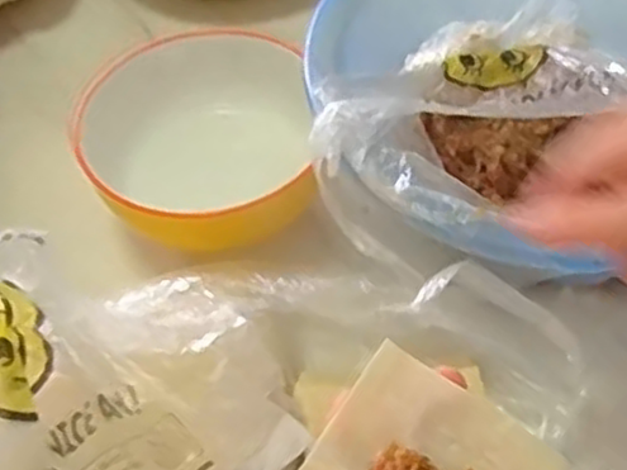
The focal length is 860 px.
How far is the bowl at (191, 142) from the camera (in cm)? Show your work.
Opposite edges: (70, 142), (307, 142)
Physical size: about 12.1 cm
Size in the image = 307 - 70 = 237 px
Depth = focal length * physical size / size in the image = 860 * 12.1 / 237 = 43.9 cm
